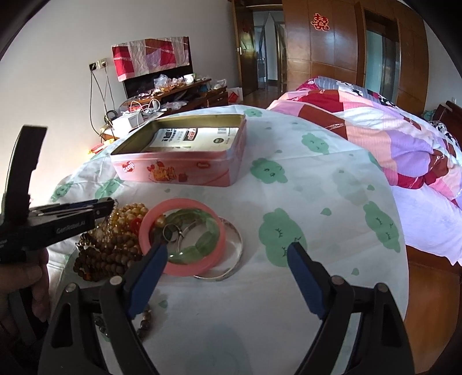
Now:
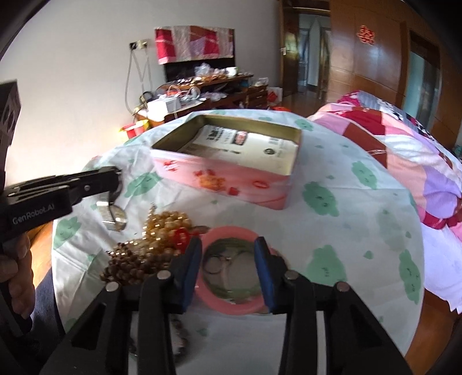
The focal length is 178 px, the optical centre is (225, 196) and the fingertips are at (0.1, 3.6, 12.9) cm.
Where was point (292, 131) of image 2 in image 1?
[237, 118]
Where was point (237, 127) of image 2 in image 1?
[188, 125]
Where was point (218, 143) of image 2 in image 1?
[172, 142]
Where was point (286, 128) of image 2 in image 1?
[231, 116]
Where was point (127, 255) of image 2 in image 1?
[92, 244]
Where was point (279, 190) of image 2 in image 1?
[220, 166]
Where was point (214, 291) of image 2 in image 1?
[170, 259]
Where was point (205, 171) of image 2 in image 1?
[156, 164]
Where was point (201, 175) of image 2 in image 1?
[154, 169]
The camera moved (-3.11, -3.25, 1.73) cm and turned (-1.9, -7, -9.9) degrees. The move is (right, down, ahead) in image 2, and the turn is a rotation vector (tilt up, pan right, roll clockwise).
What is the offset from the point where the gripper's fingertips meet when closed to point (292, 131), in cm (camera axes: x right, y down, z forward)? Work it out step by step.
Same point in image 1: (237, 118)
Lens distortion: too large to triangulate
Depth by eye ≈ 26.7 cm
Right of the camera ≈ 11.1 cm
Down from the camera ≈ -10.9 cm
Offset = (right, down, depth) - fingertips = (11.1, -10.9, 26.7) - (0.1, 3.6, 12.9) = (11.0, -14.5, 13.8) cm
Would the fingertips close on that exact spot? no
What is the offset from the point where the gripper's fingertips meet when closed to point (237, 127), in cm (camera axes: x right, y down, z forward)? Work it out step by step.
Same point in image 1: (188, 125)
Lens distortion: too large to triangulate
Depth by eye ≈ 31.1 cm
Right of the camera ≈ 2.2 cm
Down from the camera ≈ -12.9 cm
Offset = (right, down, depth) - fingertips = (2.2, -12.9, 31.1) - (0.1, 3.6, 12.9) = (2.1, -16.5, 18.2) cm
Would the fingertips close on that exact spot? no
